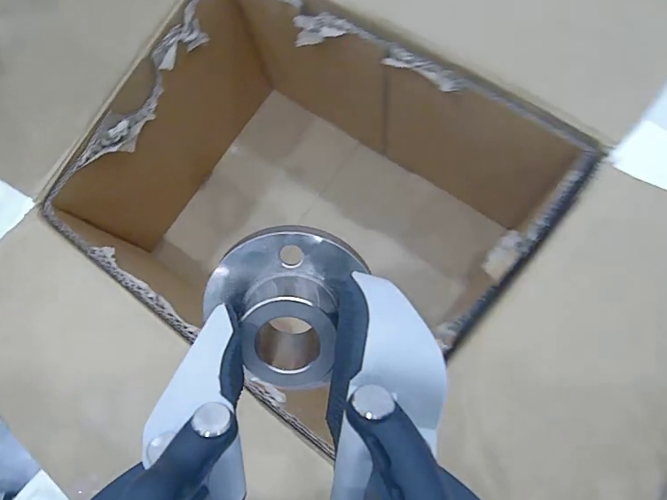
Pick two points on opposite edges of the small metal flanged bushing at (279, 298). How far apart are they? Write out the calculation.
Physical span ≈ 4.7 cm
Opposite edges: (251, 374), (306, 228)
Apparent span = √((306 − 251)² + (374 − 228)²) = 156 px
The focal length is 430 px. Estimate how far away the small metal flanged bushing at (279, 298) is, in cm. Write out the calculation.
Depth = focal length × physical span ÷ apparent span = 430 × 4.7 ÷ 156 = 13.0 cm
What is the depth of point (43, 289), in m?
0.300
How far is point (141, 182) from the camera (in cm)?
38.8
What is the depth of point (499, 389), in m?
0.232
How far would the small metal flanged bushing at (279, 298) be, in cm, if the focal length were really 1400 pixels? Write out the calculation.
Depth = focal length × physical span ÷ apparent span = 1400 × 4.7 ÷ 156 = 42.2 cm
